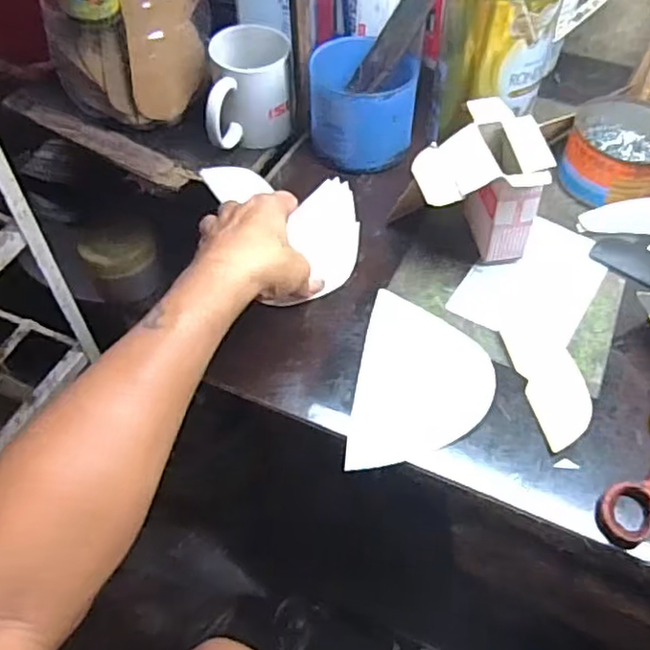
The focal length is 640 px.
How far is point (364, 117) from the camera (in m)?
0.576
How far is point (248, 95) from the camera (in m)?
0.622
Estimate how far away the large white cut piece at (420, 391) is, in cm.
48.0
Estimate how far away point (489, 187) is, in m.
0.493
